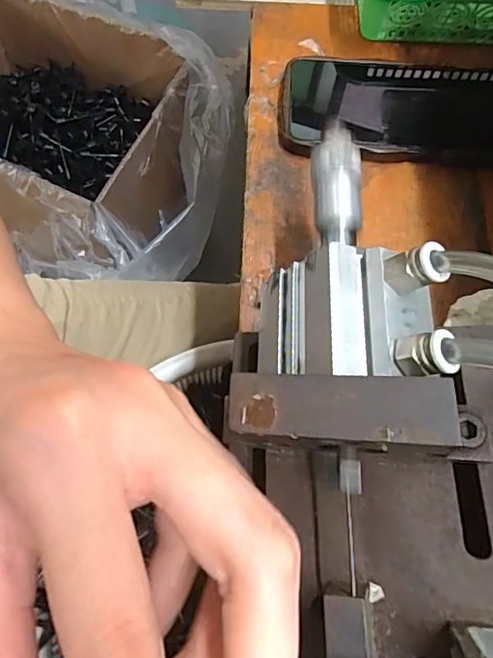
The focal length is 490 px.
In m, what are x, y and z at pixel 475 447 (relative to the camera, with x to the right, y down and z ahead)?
(0.081, 0.038, 0.196)

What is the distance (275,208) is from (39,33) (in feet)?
2.375

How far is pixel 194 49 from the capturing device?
24.46 inches

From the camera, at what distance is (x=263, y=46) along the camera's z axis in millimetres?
330

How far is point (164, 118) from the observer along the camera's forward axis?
632 mm

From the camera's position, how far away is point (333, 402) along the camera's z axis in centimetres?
16.6

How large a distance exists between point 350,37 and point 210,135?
284 millimetres

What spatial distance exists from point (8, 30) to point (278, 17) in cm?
69.4

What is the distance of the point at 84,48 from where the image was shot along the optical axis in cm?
72.3

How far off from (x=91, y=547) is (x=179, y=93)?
655 millimetres

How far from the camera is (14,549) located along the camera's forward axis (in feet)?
0.403

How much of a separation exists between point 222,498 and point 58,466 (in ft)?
0.113

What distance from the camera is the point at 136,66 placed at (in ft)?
2.344

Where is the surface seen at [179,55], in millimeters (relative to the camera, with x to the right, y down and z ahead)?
(-101, -409, 647)

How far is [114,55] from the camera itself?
0.714m

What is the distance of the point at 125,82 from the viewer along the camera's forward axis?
0.764 m

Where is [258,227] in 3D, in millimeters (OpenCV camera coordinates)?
(6, -65, 291)

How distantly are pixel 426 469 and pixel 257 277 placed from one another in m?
0.125
